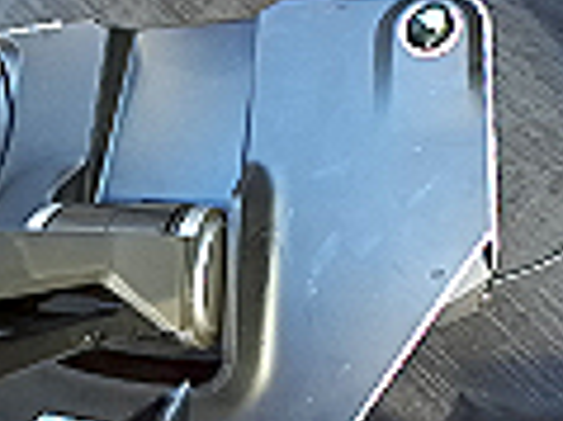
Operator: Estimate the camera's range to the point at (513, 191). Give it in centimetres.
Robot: About 62.3 centimetres
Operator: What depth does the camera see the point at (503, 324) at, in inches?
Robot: About 23.9 inches
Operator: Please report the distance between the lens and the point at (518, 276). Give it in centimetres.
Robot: About 61.0 centimetres
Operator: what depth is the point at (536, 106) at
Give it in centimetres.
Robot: About 63.5 centimetres
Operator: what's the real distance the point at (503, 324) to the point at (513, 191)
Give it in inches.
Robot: About 7.5 inches
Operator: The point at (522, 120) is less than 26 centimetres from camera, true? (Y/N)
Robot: N
